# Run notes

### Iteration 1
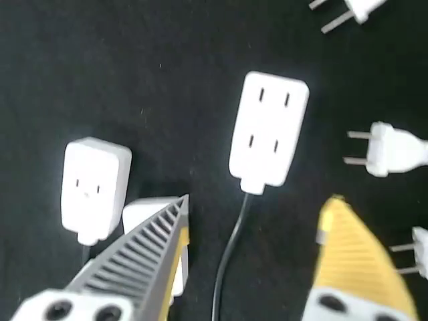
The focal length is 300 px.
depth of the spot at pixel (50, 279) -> 196 mm

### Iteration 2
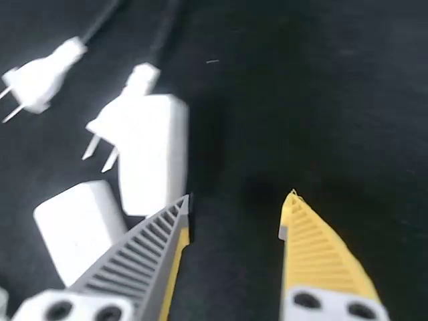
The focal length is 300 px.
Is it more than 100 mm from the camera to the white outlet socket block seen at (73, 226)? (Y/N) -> Y
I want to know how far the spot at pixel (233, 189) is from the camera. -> 150 mm
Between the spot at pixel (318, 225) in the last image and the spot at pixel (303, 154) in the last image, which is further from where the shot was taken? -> the spot at pixel (303, 154) in the last image

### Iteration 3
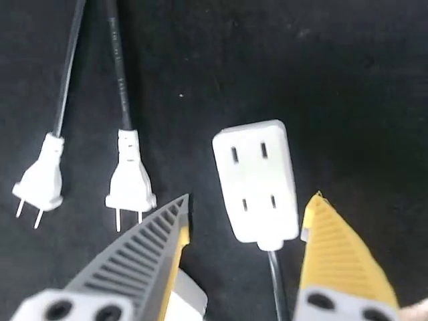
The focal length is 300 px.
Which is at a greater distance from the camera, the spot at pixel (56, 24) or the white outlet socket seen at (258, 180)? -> the spot at pixel (56, 24)
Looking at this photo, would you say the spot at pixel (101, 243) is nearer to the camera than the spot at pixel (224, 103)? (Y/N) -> N
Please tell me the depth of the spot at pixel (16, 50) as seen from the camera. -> 175 mm
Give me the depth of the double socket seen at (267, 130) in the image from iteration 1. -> 143 mm
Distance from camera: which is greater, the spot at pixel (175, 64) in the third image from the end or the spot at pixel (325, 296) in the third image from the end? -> the spot at pixel (175, 64) in the third image from the end
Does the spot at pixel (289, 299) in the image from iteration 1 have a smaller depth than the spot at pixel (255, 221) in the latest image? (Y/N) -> N
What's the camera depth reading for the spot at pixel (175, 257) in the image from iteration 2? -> 104 mm
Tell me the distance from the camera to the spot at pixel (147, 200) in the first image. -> 174 mm
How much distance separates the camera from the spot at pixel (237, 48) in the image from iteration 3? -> 142 mm
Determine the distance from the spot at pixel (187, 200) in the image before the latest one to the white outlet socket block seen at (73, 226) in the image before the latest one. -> 65 mm
